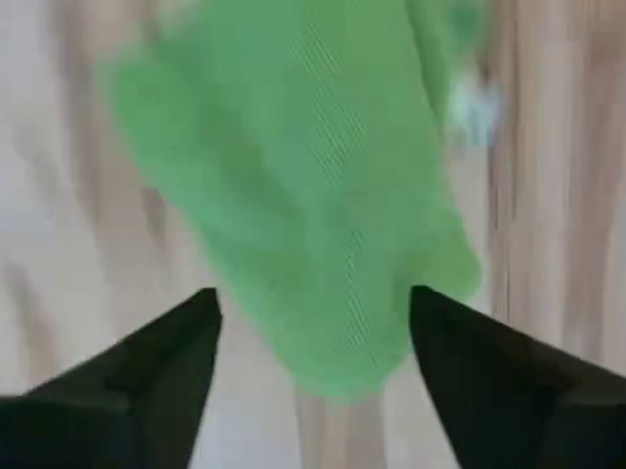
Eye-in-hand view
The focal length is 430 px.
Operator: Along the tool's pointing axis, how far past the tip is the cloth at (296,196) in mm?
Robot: 28
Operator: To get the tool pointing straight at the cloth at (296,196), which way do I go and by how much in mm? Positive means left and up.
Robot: [7, 22]
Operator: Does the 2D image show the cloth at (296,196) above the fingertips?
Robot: yes
